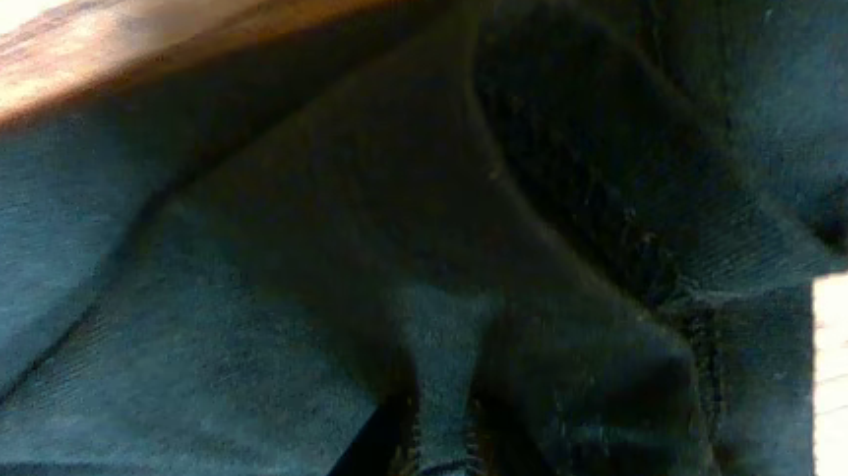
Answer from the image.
> For a straight-on approach to the black fabric located at (496,191), what lateral and vertical repositioning does the gripper need first?
A. right 0.007 m, down 0.037 m
B. right 0.007 m, up 0.037 m
B
